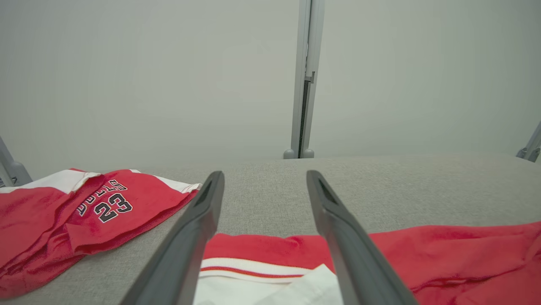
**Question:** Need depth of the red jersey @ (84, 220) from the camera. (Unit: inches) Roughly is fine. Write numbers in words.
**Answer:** nine inches

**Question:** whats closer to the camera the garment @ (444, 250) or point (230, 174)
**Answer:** the garment @ (444, 250)

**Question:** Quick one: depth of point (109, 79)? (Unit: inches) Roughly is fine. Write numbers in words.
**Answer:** twenty-three inches

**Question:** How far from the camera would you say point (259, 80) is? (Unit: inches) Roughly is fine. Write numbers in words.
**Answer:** twenty-five inches

